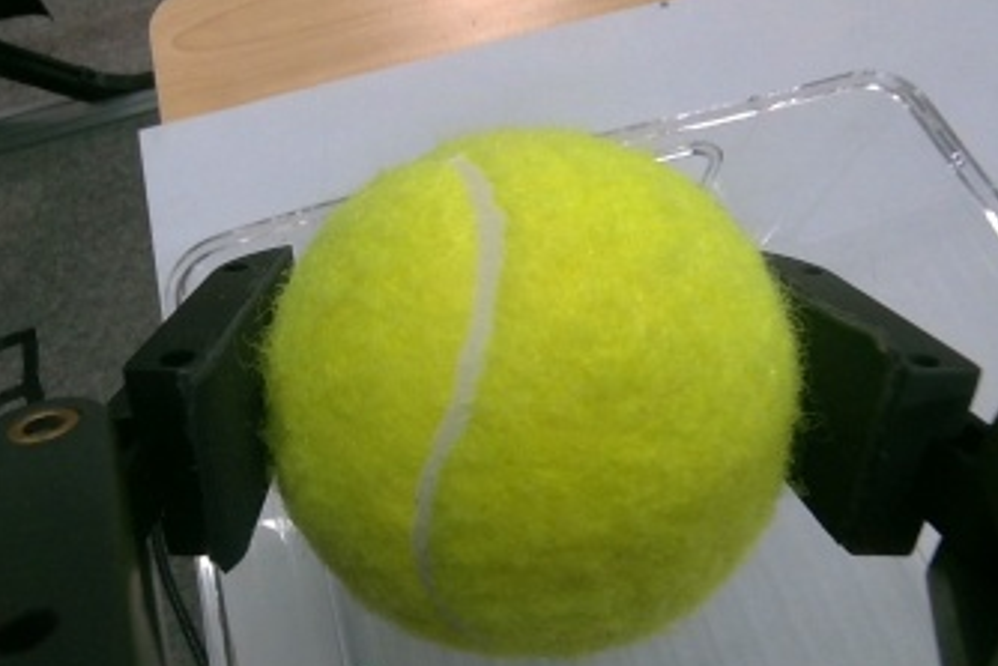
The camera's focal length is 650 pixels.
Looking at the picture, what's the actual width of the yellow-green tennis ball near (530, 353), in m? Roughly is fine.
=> 0.07 m
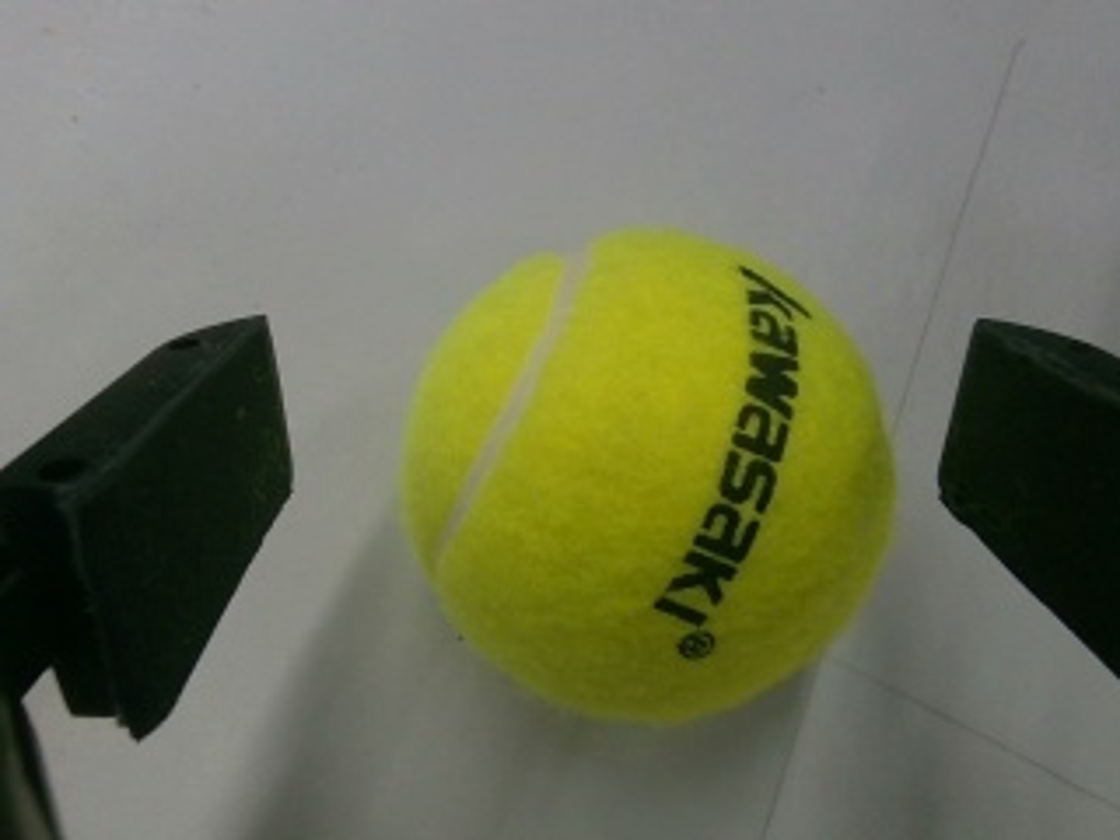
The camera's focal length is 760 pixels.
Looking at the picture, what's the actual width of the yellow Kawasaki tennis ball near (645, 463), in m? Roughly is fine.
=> 0.06 m
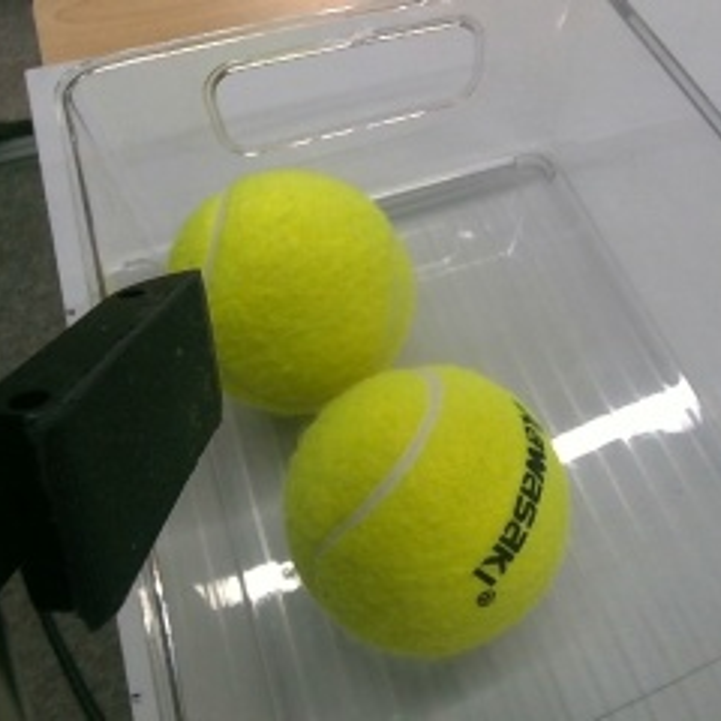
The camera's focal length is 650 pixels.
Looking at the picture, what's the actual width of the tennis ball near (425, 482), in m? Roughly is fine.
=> 0.06 m
